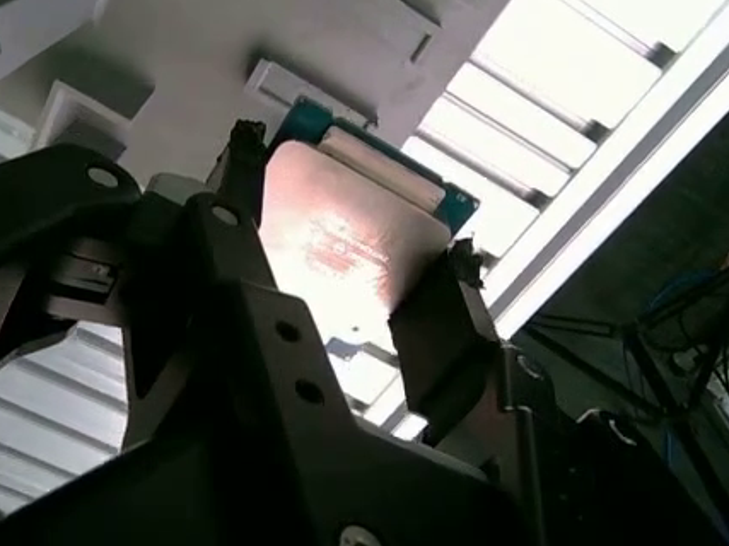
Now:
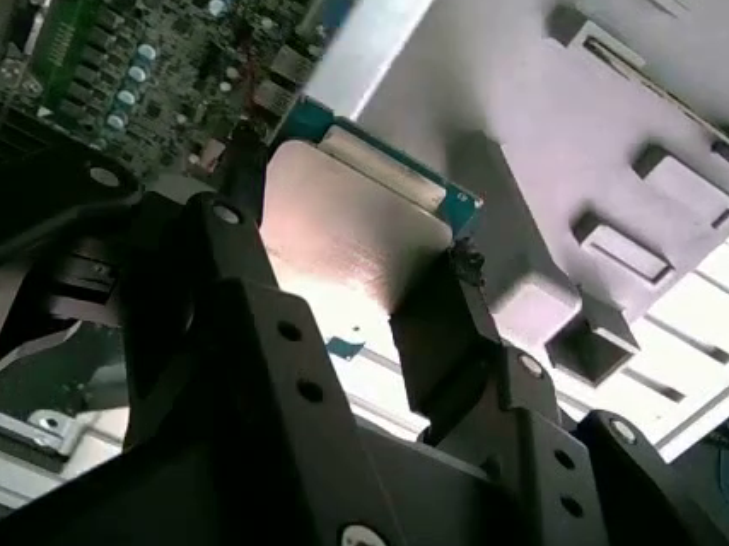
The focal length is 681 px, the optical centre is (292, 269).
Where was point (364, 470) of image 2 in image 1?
on the gripper
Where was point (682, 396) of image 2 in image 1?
hidden
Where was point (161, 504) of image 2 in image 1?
on the gripper
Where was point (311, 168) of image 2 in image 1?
moved
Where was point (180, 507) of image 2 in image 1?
on the gripper
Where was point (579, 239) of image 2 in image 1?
[246, 84]
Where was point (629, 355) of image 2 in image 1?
hidden
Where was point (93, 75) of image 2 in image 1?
out of view
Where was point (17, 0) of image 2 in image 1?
out of view
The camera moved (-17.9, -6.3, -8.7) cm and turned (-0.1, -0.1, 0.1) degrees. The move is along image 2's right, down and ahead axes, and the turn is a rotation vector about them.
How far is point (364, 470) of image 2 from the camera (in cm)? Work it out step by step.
Match in image 1: it moves with the camera, so can't triangulate
Estimated depth ~ 7.1 cm
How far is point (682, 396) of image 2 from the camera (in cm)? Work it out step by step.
Match in image 1: hidden, so can't triangulate
Estimated depth ~ 45.5 cm
